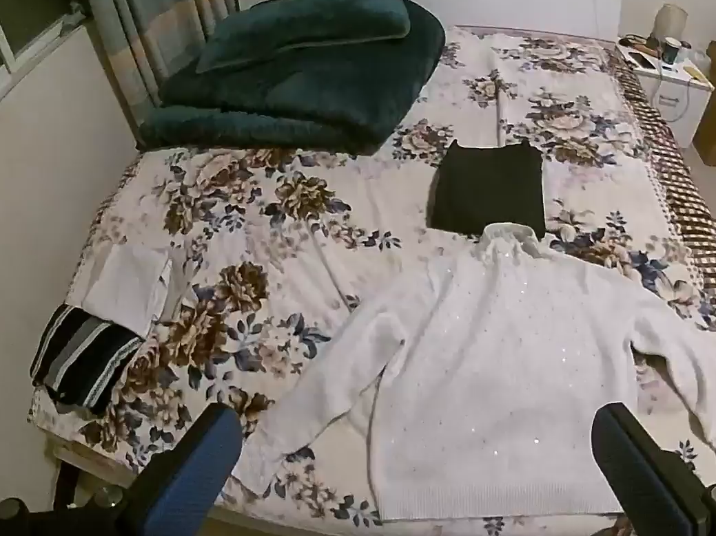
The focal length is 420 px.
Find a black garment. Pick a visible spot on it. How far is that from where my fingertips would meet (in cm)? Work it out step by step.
Where the fingertips would meet: at (412, 390), depth ≈ 13.1 cm
Black garment: at (489, 190), depth ≈ 93.6 cm
Ahead = object depth − fingertip depth = 93.6 − 13.1 = 80.5 cm
Right of the fingertips ≈ 17.3 cm
Down from the fingertips ≈ -23.9 cm
Straight-line distance = √(ahead² + right² + down²) = √(80.5² + 17.3² + (-23.9)²) = 85.7 cm
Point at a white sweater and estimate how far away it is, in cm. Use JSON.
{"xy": [482, 380], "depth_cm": 70.1}
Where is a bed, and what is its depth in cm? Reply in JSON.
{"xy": [289, 201], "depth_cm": 98.7}
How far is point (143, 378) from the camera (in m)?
0.72
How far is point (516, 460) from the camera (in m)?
0.64
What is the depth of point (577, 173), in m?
1.01
